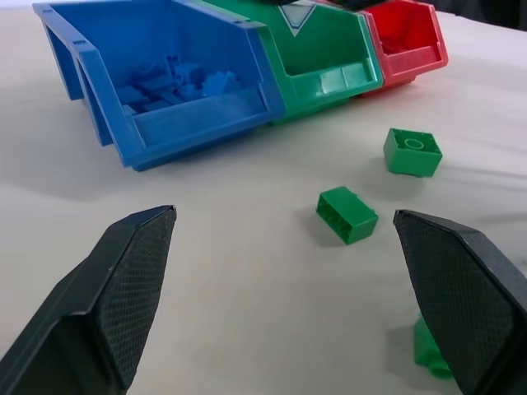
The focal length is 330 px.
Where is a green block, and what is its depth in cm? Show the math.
Pixel: (352, 220)
Edges: (326, 191), (368, 236)
Span in pixels = sqrt((368 - 326)^2 + (236 - 191)^2) = 62 px
True span: about 3.6 cm
Depth = focal length * true span / span in pixels = 330 * 3.6 / 62 = 19.2 cm
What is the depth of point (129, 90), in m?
0.289
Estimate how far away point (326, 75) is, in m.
0.275
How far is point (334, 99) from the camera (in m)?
0.279
